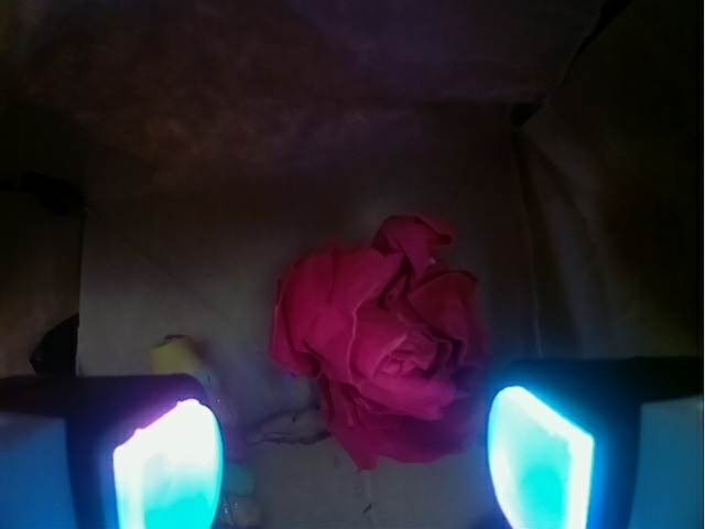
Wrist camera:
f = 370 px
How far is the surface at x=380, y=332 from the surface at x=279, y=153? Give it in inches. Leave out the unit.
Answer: 2.9
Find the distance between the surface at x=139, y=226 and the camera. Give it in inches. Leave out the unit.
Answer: 4.9
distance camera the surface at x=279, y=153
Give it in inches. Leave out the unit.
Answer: 4.8
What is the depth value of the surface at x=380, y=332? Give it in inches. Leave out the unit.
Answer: 3.2
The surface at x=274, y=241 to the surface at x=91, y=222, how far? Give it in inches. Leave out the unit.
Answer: 2.6
